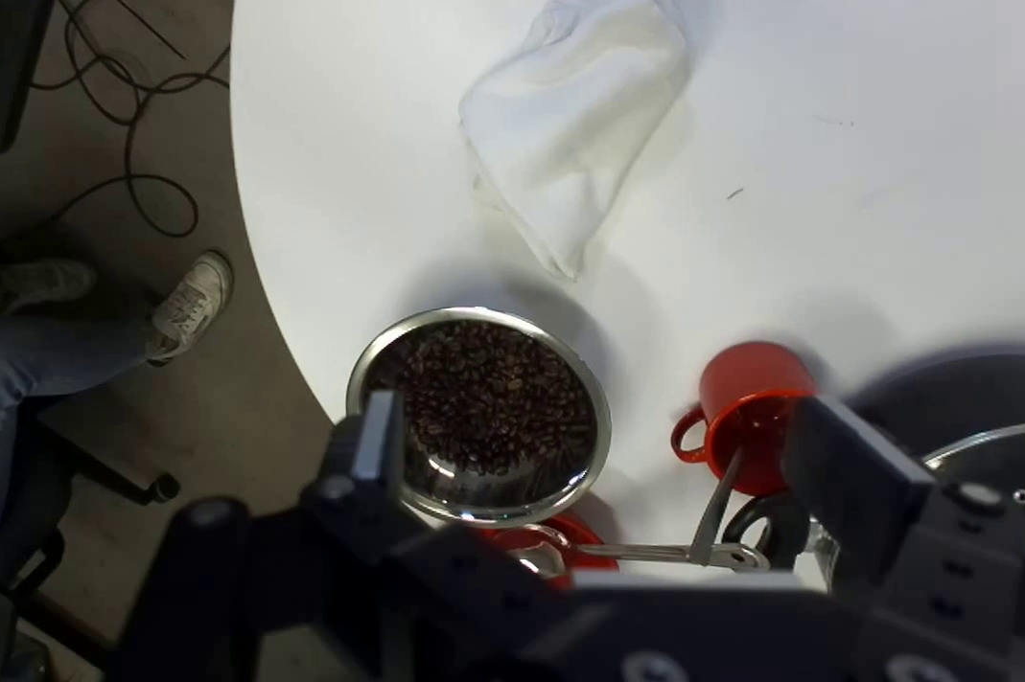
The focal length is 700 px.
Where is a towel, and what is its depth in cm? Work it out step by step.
Location: (563, 110)
Edge pixels: (488, 71), (638, 153)
Size in pixels = √((638 − 488)² + (153 − 71)²) = 171 px
Real size ≈ 11.7 cm
Depth = focal length × real size ÷ size in pixels = 700 × 11.7 ÷ 171 = 47.9 cm
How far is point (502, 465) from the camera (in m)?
0.590
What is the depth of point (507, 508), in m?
0.566
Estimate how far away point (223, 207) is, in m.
1.510
